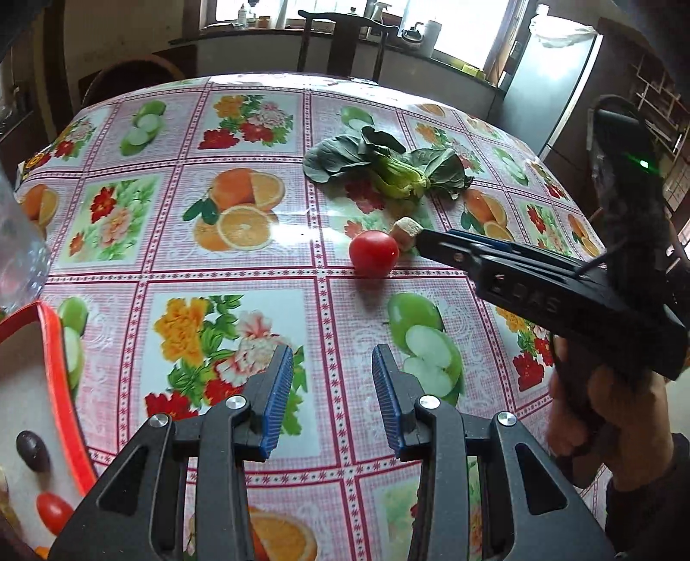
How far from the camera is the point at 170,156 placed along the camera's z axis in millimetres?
201

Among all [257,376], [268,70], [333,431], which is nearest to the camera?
[257,376]

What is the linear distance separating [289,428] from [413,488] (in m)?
0.078

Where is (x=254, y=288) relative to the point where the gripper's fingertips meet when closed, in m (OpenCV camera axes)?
(-0.048, -0.031, 0.030)

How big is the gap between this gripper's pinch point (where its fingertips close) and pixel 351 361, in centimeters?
2.3

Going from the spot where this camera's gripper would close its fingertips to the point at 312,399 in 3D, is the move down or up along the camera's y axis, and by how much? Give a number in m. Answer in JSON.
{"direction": "down", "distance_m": 0.027}

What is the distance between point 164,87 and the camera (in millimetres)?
219

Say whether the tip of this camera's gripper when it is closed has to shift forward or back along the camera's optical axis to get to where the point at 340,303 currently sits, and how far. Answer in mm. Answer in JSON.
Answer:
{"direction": "forward", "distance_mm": 36}

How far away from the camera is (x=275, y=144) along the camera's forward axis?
0.756 feet

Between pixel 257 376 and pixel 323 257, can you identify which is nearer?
pixel 257 376

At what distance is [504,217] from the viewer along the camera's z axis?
255mm

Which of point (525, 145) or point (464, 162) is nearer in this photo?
point (464, 162)

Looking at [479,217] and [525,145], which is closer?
[479,217]

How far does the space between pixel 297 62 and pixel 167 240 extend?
4.166ft

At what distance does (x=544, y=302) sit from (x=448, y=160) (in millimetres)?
221

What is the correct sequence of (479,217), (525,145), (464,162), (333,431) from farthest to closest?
(525,145), (464,162), (479,217), (333,431)

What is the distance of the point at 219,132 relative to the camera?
221 millimetres

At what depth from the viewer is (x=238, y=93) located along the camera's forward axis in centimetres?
23.9

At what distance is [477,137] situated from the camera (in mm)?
326

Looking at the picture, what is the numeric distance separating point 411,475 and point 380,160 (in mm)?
240

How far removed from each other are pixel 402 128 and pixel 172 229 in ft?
0.925

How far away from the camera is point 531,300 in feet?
0.272

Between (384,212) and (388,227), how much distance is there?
1.8cm

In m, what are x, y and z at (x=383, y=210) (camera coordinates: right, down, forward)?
(0.045, -0.062, 0.220)

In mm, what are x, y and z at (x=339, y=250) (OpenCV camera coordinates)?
(6, -23, 188)

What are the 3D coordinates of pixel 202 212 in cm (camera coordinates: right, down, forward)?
(-10.0, -5.5, 18.5)

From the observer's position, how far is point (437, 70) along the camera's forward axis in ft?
3.353
